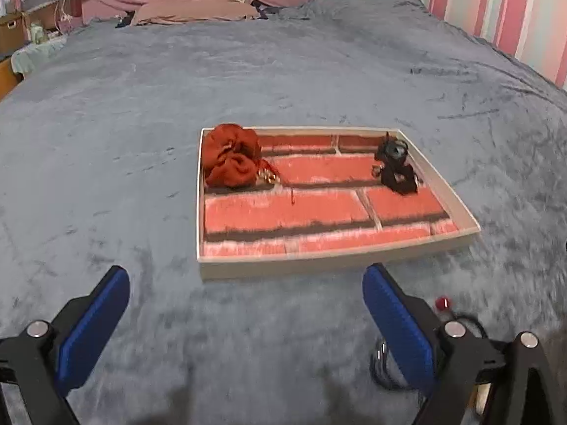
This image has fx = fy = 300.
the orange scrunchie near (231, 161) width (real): 3.0 inches
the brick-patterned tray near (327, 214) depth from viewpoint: 13.8 inches
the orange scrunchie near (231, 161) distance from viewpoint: 14.8 inches
